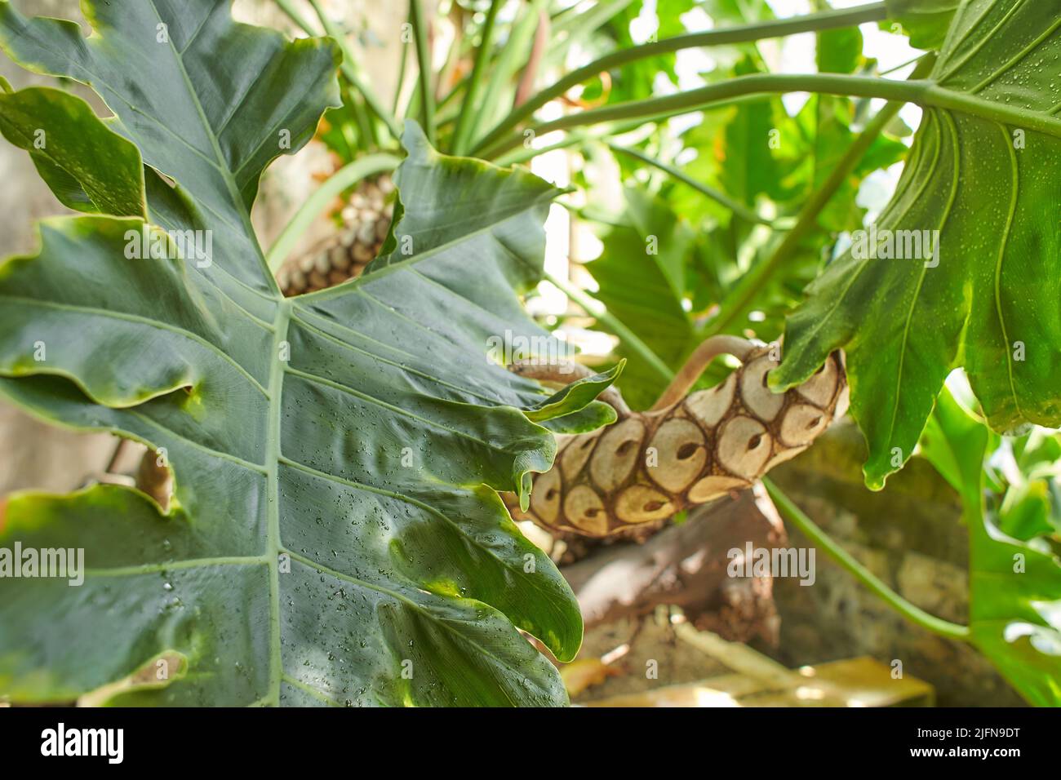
I want the depth gap: how far behind the surface at 114,23 is the green stem at 809,214? Answer in a sentence.
=> The extra depth of the green stem at 809,214 over the surface at 114,23 is 365 mm.
How far away from the viewer does the curved stem at 860,570 sit? Answer in a sentence.
=> The z-distance from the camera to the curved stem at 860,570 is 1071 mm.
Depth of the surface at 132,377 from the viewer? Answer in a sentence.
=> The camera sees the surface at 132,377 at a depth of 568 mm.
What's the z-distance of the surface at 987,109 from the camera? Answer in a sentence.
=> The distance from the camera to the surface at 987,109 is 778 mm.
I want to know how far the surface at 1028,516 is from the camera. Answer in a sentence.
=> From the viewpoint of this photo, the surface at 1028,516 is 1293 mm away.
Measure the straight-line distance from the surface at 1028,516 to the curved stem at 860,570. Answer in a sentence.
=> The surface at 1028,516 and the curved stem at 860,570 are 366 mm apart.
How far is the surface at 132,377 located from the green stem at 809,214? Answer in a sentence.
=> Taking depth into account, the surface at 132,377 and the green stem at 809,214 are 733 mm apart.
